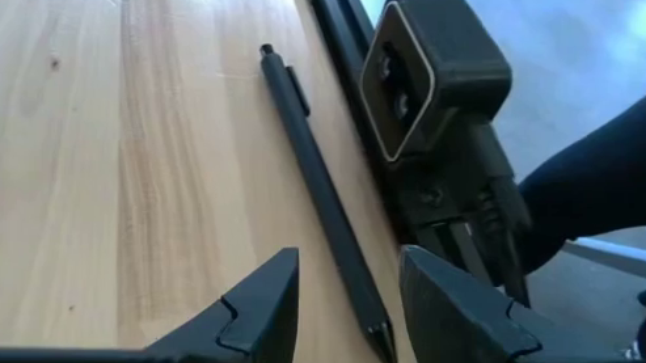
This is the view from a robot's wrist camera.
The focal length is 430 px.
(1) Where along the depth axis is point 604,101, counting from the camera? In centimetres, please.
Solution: That's 140.3 cm.
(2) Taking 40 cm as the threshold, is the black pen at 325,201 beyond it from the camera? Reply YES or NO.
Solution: NO
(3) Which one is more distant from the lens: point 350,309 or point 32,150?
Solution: I'd go with point 32,150.
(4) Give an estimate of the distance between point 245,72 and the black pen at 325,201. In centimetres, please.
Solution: Looks like 7.8 cm.
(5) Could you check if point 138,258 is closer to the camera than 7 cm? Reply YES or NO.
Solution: NO
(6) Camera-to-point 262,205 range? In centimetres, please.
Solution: Its depth is about 15.8 cm.
